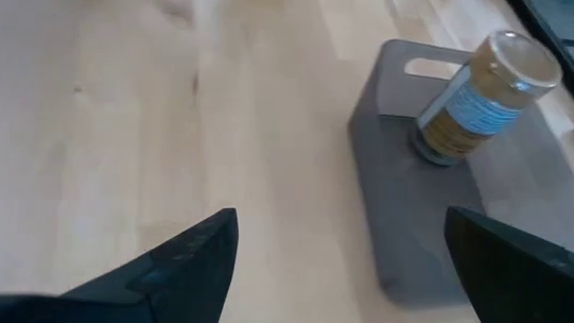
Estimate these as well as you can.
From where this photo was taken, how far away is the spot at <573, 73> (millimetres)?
Looks like 445 millimetres.
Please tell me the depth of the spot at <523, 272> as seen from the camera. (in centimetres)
7 centimetres, roughly.
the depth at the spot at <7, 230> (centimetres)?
Roughly 21 centimetres.
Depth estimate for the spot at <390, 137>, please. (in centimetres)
Roughly 32 centimetres from the viewpoint.
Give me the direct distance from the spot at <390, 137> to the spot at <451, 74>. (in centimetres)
8 centimetres or so.
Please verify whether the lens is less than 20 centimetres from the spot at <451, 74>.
No
